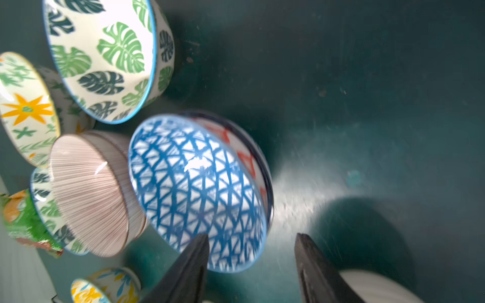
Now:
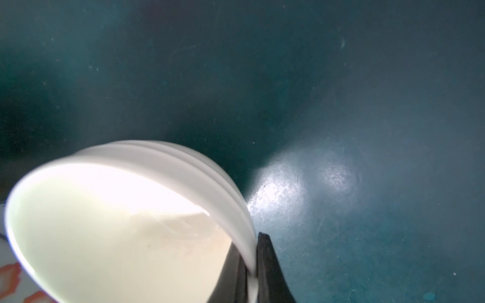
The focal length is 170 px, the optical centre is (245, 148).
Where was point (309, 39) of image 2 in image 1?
out of view
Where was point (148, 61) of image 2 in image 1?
[375, 12]
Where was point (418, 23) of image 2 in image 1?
out of view
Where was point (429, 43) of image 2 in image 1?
out of view
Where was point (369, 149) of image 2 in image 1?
out of view
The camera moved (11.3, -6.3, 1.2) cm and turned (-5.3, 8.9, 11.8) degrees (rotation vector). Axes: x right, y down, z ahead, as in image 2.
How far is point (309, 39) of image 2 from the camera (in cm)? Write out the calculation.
In image 1: out of view, so can't triangulate
Estimated depth: about 9.4 cm
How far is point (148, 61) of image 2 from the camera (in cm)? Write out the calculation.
In image 1: (375, 12)
Lens distortion: small, but non-square pixels can throw off triangulation
Estimated depth: about 10.8 cm
